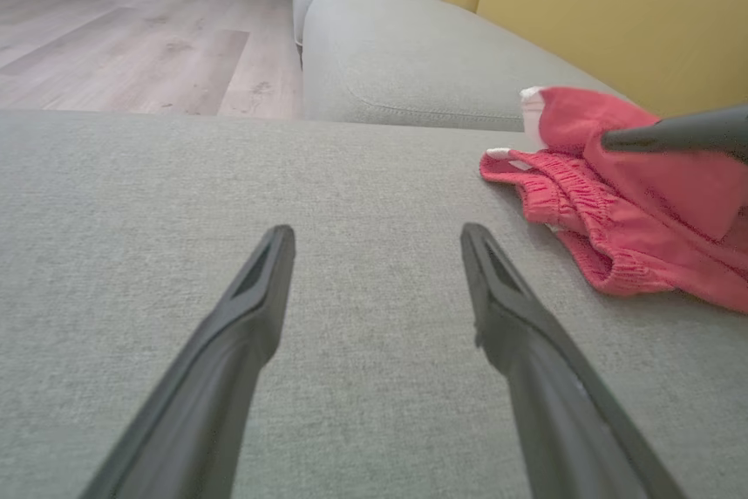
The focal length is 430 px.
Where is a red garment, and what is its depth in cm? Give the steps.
Position in the image: (675, 221)
Edge pixels: (623, 295), (699, 152)
Span in pixels = sqrt((699 - 623)^2 + (295 - 152)^2) = 162 px
True span ≈ 8.6 cm
Depth = focal length * true span / span in pixels = 430 * 8.6 / 162 = 22.8 cm
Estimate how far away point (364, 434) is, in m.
0.15
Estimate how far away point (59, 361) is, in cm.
15.8
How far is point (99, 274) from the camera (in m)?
0.20
